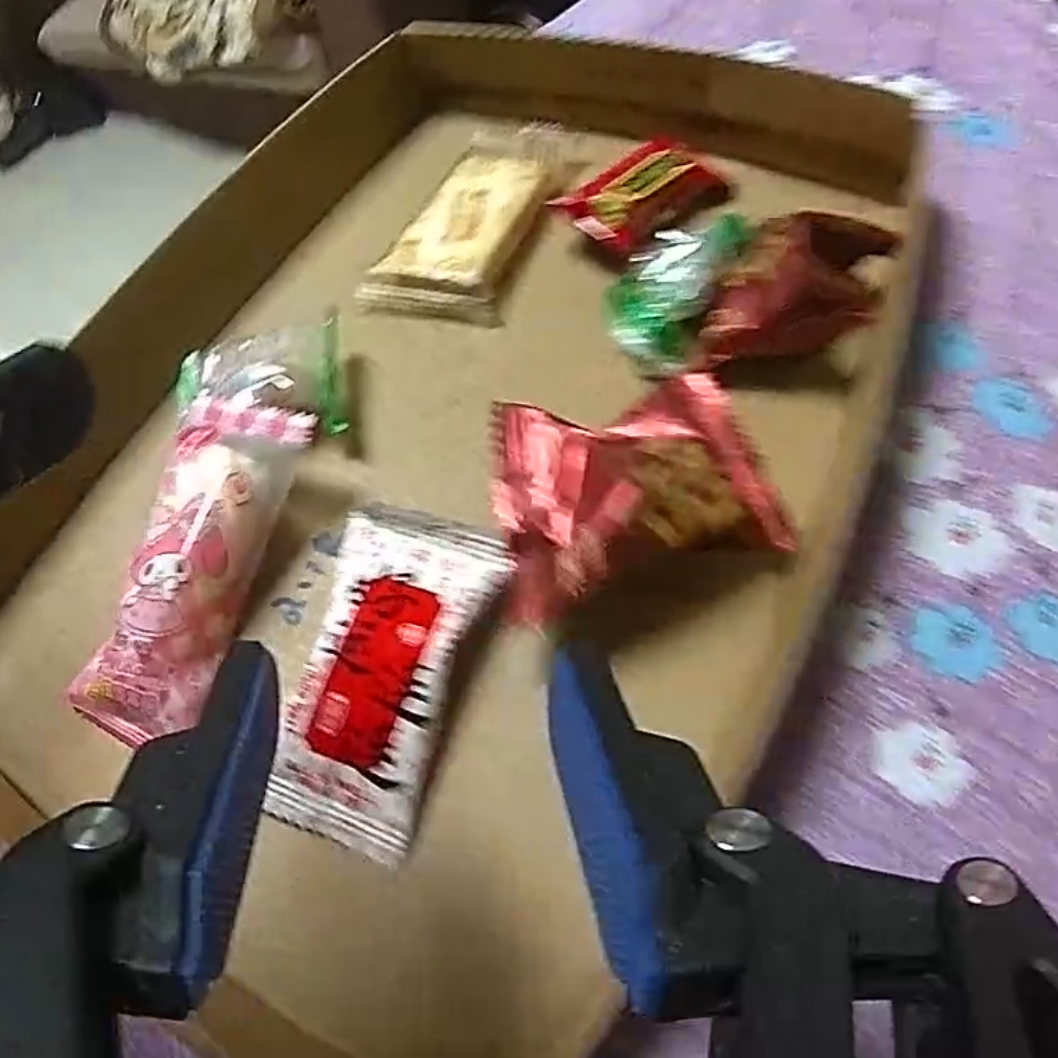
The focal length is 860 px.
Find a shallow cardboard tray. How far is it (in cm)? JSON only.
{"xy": [227, 207], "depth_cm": 27.5}
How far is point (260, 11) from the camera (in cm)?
147.1
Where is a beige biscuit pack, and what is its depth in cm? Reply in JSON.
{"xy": [457, 236], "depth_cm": 26.0}
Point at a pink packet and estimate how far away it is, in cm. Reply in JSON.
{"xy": [186, 569], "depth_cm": 19.5}
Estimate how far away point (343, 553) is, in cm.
19.6
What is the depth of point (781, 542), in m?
0.182
